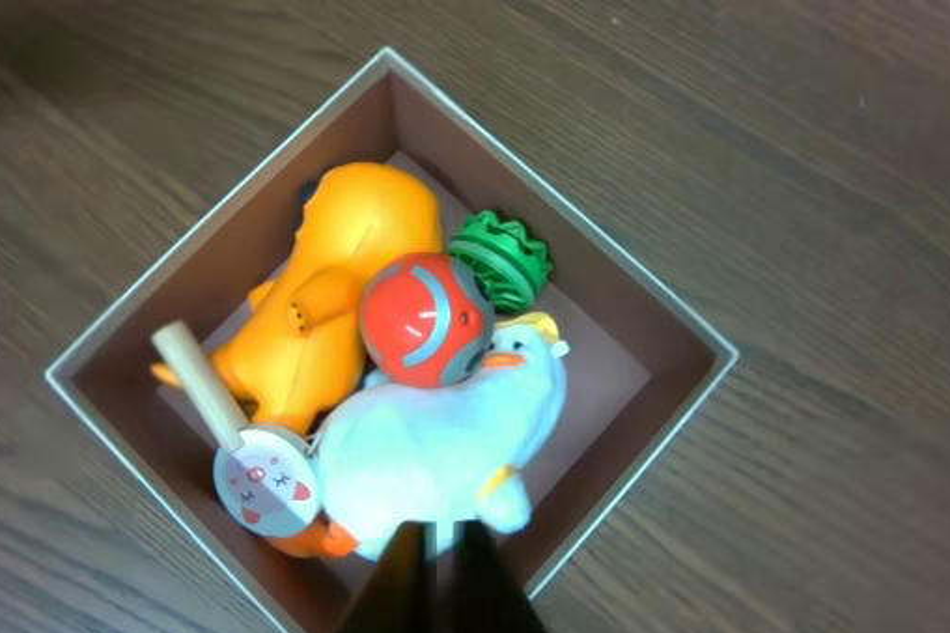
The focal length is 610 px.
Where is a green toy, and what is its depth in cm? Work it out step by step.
Pixel: (497, 253)
Edge pixels: (465, 222), (538, 294)
Size in pixels = sqrt((538 - 465)^2 + (294 - 222)^2) = 103 px
Actual size: about 4.9 cm
Depth = focal length * actual size / size in pixels = 610 * 4.9 / 103 = 29.0 cm
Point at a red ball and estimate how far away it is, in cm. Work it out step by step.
Pixel: (422, 322)
Edge pixels: (394, 261), (457, 380)
Size in pixels = sqrt((457 - 394)^2 + (380 - 261)^2) = 135 px
Actual size: about 5.5 cm
Depth = focal length * actual size / size in pixels = 610 * 5.5 / 135 = 24.9 cm
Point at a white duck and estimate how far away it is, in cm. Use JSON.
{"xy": [437, 439], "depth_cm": 24.2}
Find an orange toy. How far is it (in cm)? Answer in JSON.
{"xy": [314, 281], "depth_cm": 25.3}
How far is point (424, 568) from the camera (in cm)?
8.1
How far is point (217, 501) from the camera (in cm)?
26.2
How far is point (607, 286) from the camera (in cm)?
27.9
